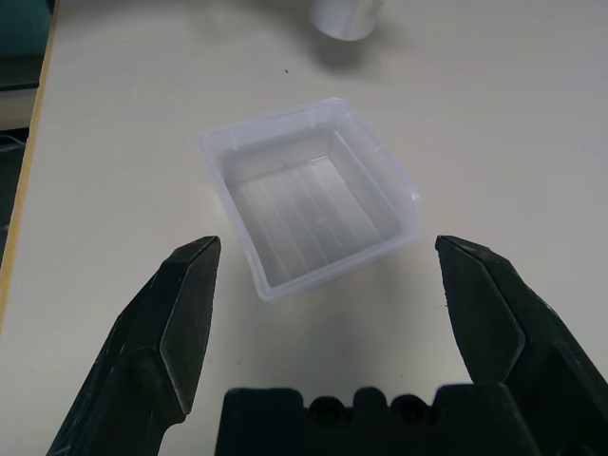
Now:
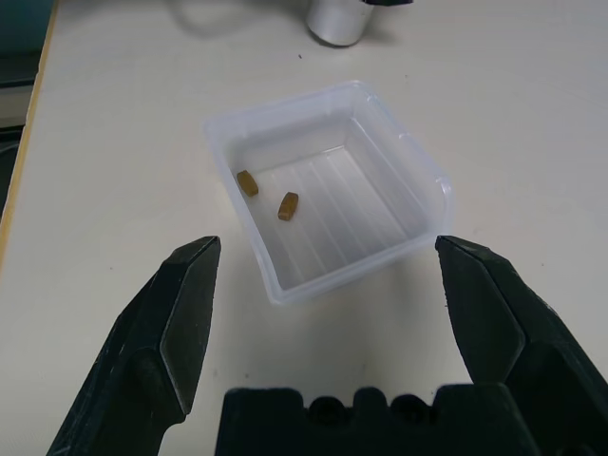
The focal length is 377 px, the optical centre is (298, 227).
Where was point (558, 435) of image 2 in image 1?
on the gripper
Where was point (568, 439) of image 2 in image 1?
on the gripper
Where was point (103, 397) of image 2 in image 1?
on the gripper
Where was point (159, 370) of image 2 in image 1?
on the gripper
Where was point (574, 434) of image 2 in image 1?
on the gripper
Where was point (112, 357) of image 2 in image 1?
on the gripper
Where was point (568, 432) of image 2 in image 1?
on the gripper
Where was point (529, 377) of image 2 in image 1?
on the gripper
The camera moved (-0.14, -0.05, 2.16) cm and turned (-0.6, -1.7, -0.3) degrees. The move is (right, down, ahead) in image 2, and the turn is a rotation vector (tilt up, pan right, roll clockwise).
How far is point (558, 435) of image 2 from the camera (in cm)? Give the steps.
Match in image 1: it moves with the camera, so can't triangulate
Estimated depth ~ 7.0 cm
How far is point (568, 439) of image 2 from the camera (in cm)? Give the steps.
Match in image 1: it moves with the camera, so can't triangulate
Estimated depth ~ 6.8 cm
